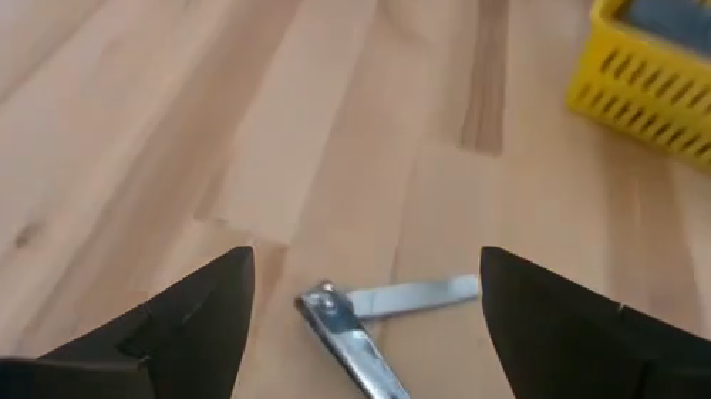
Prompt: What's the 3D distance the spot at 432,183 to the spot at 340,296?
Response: My estimate is 0.075 metres.

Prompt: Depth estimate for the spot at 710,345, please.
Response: Estimated at 0.065 metres.

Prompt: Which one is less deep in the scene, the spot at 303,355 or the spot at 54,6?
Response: The spot at 303,355 is closest.

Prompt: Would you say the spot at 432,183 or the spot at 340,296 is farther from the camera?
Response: The spot at 432,183 is further away.

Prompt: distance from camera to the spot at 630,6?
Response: Looks like 0.263 metres.

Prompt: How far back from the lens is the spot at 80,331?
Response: Looks like 0.160 metres.

